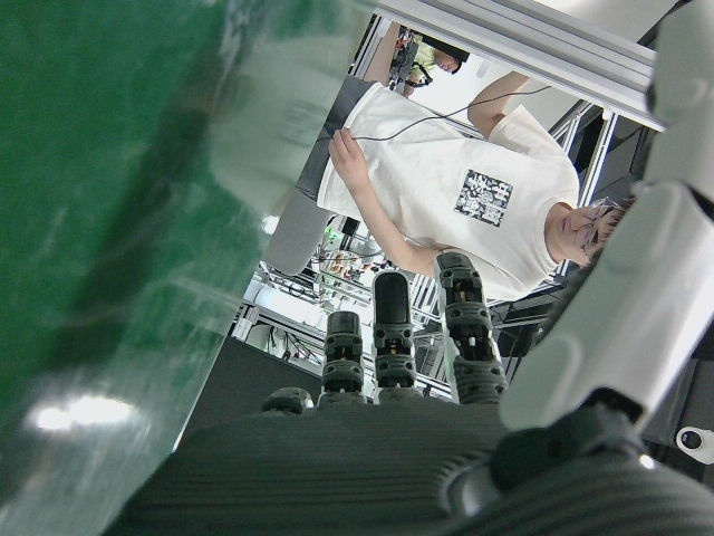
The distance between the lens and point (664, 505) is 0.059 meters.
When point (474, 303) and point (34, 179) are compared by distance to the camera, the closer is point (34, 179).
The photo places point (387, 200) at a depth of 1.226 meters.
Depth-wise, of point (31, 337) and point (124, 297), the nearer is point (31, 337).
